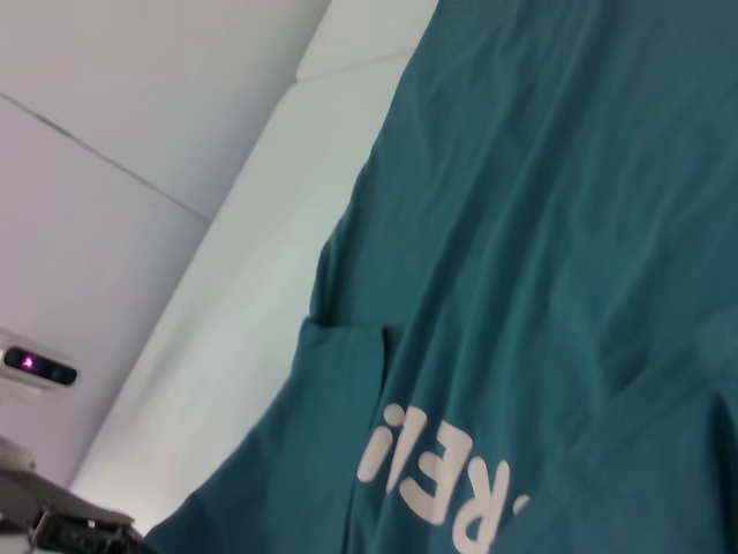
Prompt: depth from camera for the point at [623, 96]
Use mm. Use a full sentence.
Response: The camera sees the point at [623, 96] at a depth of 428 millimetres.

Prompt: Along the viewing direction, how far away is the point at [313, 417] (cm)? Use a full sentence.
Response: From the lens, the point at [313, 417] is about 50.8 centimetres away.

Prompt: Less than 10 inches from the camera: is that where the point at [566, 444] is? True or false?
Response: False

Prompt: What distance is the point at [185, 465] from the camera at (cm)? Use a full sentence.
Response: The range from the camera to the point at [185, 465] is 66.6 centimetres.

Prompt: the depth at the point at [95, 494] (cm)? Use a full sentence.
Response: The point at [95, 494] appears at a camera distance of 80.5 centimetres.

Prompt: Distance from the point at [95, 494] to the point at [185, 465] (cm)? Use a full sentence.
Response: The 3D distance between the point at [185, 465] and the point at [95, 494] comes to 20.9 centimetres.

